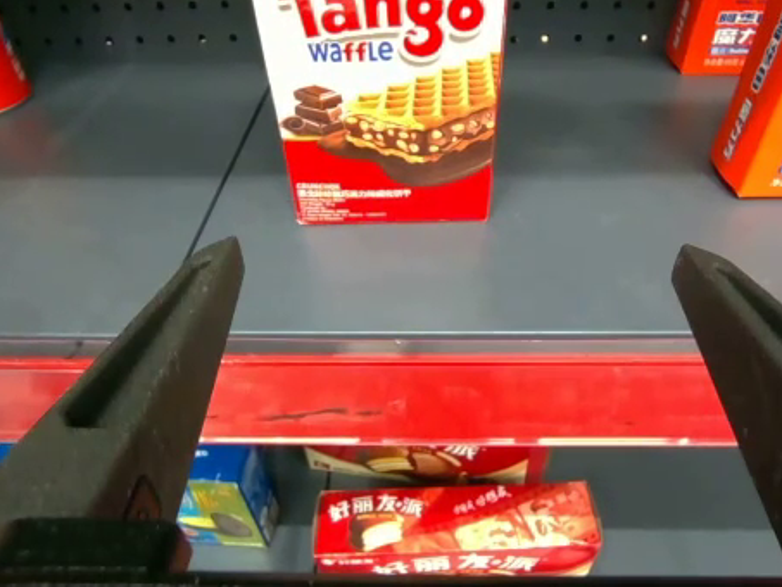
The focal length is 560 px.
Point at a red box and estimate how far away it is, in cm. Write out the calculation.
Position in the image: (477, 529)
Edge pixels: (315, 528), (599, 528)
Size in the image = 599 − 315 = 284 px
True size ≈ 25.3 cm
Depth = focal length × true size / size in the image = 560 × 25.3 / 284 = 49.9 cm
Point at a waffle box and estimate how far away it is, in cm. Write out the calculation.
Position in the image: (380, 33)
Edge pixels: (271, 94), (498, 94)
Size in the image = 498 − 271 = 227 px
True size ≈ 10.1 cm
Depth = focal length × true size / size in the image = 560 × 10.1 / 227 = 24.9 cm
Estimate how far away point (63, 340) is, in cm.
23.9
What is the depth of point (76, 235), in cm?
28.9
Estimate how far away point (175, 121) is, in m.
0.373
